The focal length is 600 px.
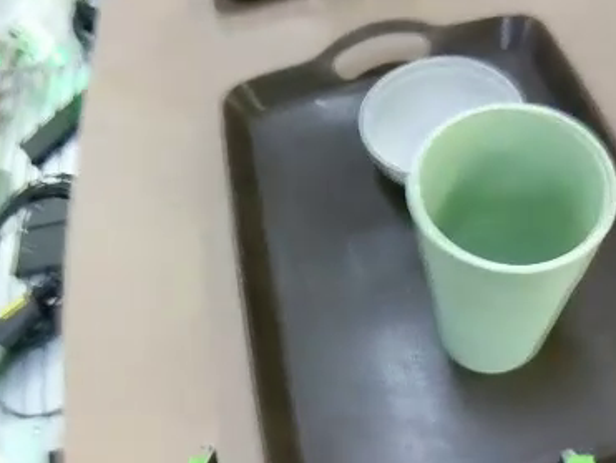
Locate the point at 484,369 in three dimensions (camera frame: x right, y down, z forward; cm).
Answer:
(10.8, 8.4, 35.1)

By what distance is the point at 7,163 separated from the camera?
2.673 ft

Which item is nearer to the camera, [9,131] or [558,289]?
[558,289]

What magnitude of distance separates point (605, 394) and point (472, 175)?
0.17 metres

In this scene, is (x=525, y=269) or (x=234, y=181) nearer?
(x=525, y=269)

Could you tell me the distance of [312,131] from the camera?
496 mm

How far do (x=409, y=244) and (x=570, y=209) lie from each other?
0.507ft

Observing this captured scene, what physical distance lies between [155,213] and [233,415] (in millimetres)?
192

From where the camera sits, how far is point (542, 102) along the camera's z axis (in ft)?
1.52

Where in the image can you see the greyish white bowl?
[432,108]

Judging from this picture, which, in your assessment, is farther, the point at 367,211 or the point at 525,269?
the point at 367,211

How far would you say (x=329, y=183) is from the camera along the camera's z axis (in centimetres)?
46.3

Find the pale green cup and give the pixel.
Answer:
(512, 251)

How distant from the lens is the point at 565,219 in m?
0.28

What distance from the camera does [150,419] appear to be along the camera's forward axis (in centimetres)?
39.8

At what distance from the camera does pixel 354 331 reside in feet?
1.29

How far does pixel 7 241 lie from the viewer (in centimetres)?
72.8

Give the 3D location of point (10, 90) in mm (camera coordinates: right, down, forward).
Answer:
(-499, -244, 910)

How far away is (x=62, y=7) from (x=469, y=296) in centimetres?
90.6
